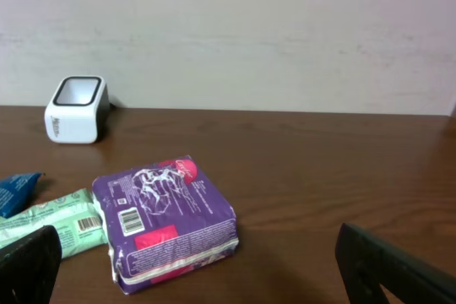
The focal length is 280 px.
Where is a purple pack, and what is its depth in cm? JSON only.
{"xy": [169, 220], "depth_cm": 25.1}
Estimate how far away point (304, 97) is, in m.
0.599
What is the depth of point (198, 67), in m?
0.570
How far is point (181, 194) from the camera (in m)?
0.278
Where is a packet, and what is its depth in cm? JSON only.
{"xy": [67, 212], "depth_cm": 29.0}
